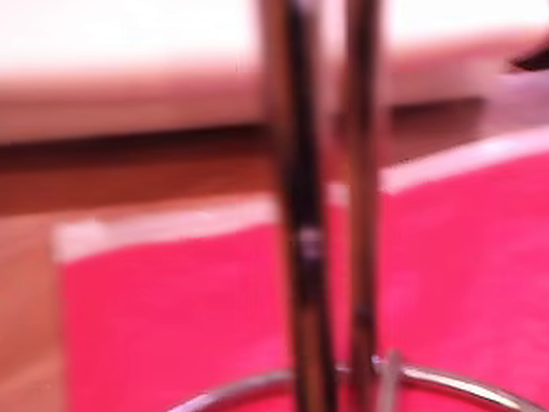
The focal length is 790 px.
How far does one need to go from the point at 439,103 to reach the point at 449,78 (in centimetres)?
4.0

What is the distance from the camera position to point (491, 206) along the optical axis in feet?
0.79

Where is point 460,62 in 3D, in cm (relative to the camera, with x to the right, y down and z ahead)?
(5.8, -4.5, 25.1)

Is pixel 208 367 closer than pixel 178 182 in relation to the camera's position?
Yes

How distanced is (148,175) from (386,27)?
0.301 ft

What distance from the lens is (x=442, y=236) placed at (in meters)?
0.23

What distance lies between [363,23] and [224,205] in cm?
7.0

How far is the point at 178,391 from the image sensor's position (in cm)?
18.8

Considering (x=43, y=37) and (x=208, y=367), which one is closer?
(x=208, y=367)

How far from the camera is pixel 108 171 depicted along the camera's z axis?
0.911ft

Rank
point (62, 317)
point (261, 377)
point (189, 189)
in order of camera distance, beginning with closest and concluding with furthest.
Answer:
point (261, 377) < point (62, 317) < point (189, 189)

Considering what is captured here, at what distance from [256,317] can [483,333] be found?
5.9cm

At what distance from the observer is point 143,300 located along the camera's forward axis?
0.712ft

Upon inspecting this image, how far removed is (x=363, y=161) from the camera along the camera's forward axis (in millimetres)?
264

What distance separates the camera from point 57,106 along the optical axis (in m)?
0.25

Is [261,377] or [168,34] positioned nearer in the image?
[261,377]

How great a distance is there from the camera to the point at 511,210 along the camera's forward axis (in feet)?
0.78

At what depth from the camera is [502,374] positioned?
183 mm

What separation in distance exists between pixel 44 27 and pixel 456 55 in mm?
121

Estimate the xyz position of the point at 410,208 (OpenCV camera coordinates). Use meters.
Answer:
(0.042, 0.001, 0.242)

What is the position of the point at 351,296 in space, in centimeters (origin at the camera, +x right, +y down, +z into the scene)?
(2.0, 2.4, 20.8)

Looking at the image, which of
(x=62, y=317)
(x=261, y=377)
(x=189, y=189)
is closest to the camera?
(x=261, y=377)

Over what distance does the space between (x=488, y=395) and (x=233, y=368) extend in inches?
2.42
